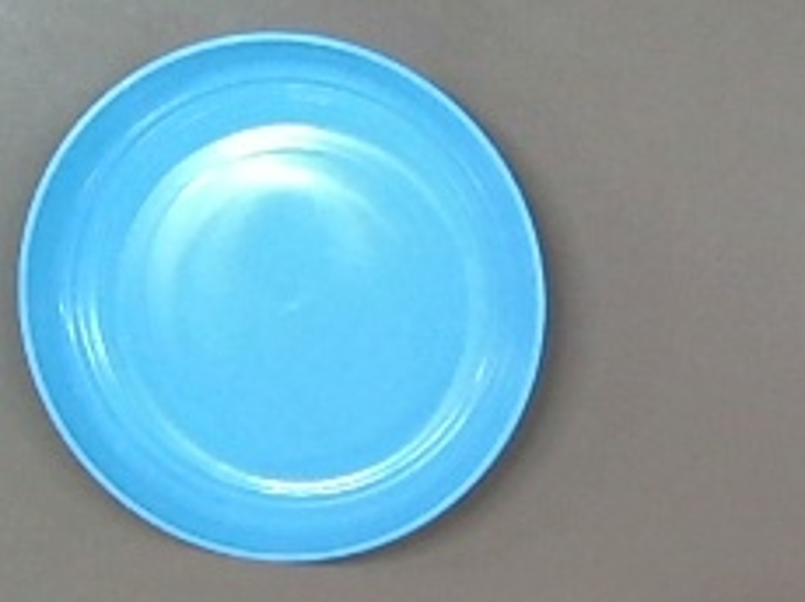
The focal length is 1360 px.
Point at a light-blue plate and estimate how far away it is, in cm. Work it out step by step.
Position in the image: (278, 271)
Endpoints: (281, 33), (281, 558)
Size in pixels = 558 − 33 = 525 px
Real size ≈ 19.9 cm
Distance from the camera = focal length × real size / size in pixels = 1360 × 19.9 / 525 = 51.6 cm
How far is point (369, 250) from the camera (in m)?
0.527
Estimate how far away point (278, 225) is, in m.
0.524
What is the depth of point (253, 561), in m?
0.550
